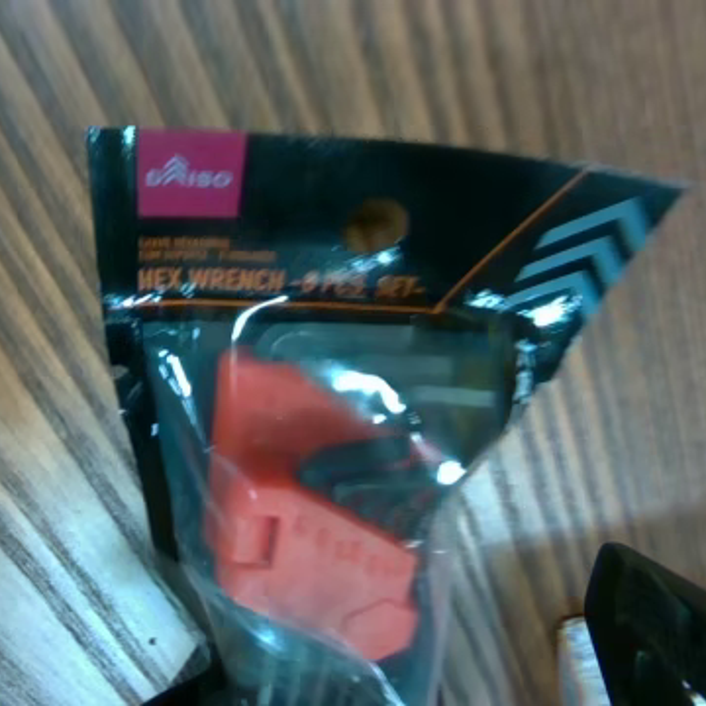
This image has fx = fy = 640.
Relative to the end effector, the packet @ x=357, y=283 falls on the right.
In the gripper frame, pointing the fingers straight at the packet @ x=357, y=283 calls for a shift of 1.4 cm to the right and 4.0 cm up.
